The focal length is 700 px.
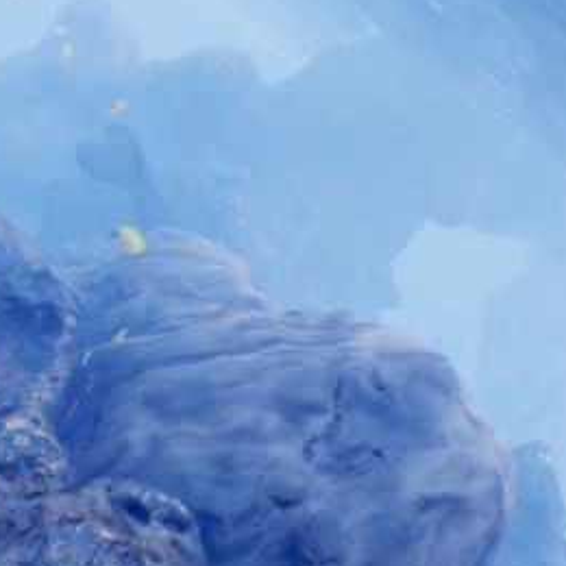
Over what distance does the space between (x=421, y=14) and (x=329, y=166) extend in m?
8.03

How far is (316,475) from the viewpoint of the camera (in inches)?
251

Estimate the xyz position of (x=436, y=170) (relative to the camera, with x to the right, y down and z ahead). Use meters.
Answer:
(6.85, -4.83, 30.84)

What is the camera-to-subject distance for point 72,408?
8732mm

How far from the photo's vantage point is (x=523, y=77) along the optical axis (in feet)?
71.1

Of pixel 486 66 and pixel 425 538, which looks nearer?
pixel 425 538

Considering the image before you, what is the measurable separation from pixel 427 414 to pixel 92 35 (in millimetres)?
24458

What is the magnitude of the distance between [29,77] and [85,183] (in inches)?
333

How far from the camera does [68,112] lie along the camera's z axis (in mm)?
27526

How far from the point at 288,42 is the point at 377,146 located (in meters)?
24.4

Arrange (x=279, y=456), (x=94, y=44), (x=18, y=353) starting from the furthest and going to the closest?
1. (x=94, y=44)
2. (x=18, y=353)
3. (x=279, y=456)

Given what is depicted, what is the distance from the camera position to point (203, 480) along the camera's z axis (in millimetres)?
6432

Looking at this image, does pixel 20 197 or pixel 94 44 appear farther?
pixel 94 44

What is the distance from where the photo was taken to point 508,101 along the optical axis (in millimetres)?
25103

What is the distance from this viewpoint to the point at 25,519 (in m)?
4.69

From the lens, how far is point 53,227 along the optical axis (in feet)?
71.7

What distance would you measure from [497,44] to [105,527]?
64.7ft

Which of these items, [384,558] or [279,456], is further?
[279,456]

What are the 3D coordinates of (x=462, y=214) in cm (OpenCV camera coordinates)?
(803, -293, 3075)

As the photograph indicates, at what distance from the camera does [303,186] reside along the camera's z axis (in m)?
29.9

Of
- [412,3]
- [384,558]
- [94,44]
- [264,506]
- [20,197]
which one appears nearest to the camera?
[384,558]

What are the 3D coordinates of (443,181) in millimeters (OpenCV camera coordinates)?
(7181, -4378, 30977)

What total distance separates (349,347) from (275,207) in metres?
22.3
